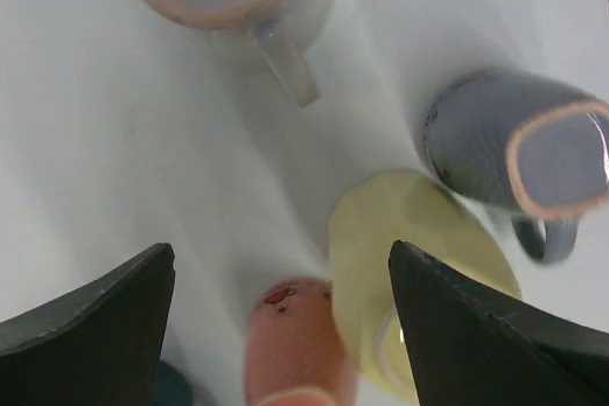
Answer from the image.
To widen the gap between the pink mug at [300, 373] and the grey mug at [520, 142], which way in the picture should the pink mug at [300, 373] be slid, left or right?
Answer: Left.
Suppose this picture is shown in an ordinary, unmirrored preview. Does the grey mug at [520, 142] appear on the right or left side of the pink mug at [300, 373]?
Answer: Right.
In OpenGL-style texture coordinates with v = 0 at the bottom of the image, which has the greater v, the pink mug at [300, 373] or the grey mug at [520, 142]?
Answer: The grey mug.
